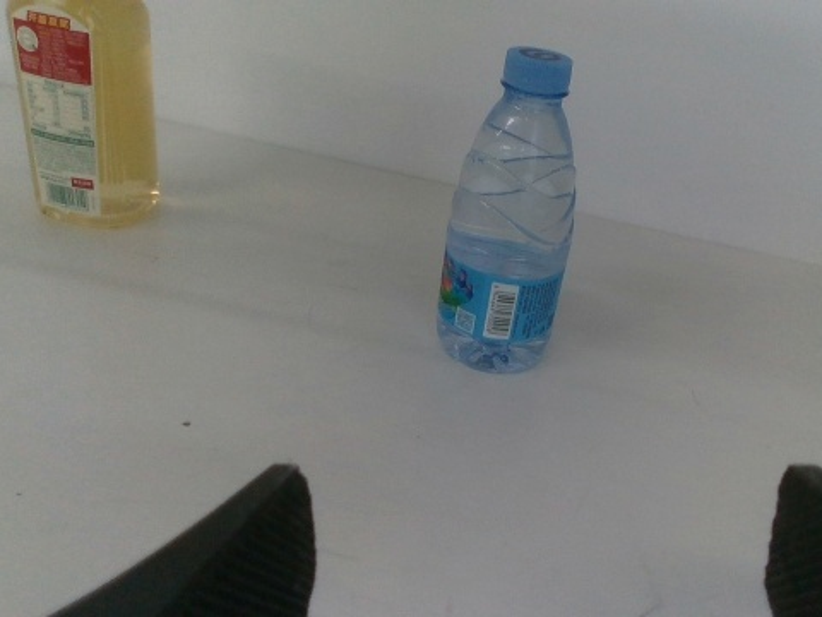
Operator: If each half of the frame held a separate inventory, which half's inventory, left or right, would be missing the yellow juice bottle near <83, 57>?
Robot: Right.
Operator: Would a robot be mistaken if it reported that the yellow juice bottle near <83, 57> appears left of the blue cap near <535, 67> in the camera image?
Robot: No.
